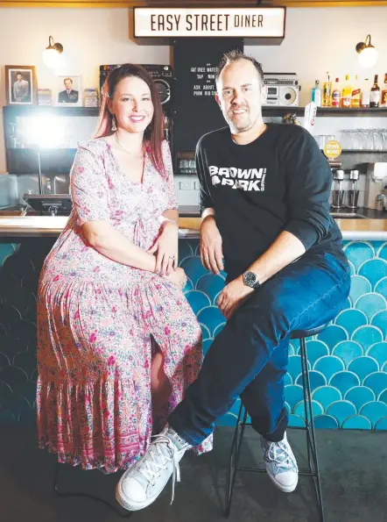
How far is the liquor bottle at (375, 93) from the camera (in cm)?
475.0
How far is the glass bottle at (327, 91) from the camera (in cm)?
485.5
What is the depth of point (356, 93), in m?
4.844
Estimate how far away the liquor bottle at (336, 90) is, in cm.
478.9
